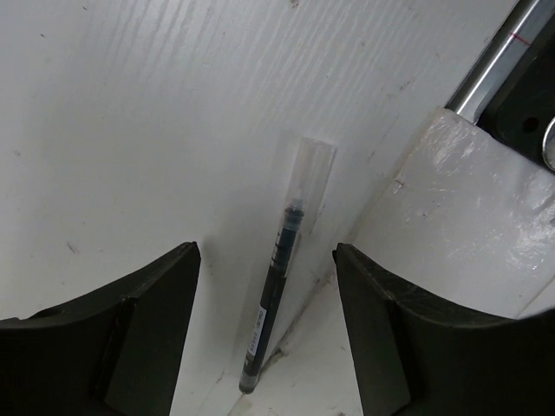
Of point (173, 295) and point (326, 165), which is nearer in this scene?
point (173, 295)

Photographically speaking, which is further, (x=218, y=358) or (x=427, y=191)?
(x=218, y=358)

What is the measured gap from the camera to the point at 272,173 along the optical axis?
0.15m

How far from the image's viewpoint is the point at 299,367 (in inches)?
7.23

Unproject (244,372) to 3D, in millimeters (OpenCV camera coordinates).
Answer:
(-19, 86, 182)

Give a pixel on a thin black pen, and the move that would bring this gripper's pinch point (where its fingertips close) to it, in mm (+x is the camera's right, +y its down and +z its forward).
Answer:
(273, 295), offset (3, 23, 13)

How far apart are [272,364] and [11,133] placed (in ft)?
0.54

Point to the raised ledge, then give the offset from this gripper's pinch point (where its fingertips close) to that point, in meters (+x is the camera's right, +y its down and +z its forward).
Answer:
(452, 217), offset (0.083, -0.014, 0.001)

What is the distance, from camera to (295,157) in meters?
0.14

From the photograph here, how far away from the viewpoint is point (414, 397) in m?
0.07

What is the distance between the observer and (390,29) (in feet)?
0.42

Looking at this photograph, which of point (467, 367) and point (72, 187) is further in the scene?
point (72, 187)

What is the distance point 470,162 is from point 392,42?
5.9 centimetres

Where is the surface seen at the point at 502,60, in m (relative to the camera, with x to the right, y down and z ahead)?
(0.086, -0.059, 0.130)

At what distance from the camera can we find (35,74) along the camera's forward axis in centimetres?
13.5

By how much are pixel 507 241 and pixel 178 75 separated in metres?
0.16

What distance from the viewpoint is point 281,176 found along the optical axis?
5.82 inches

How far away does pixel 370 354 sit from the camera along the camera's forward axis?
97 millimetres

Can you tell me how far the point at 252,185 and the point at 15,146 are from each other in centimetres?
10.5
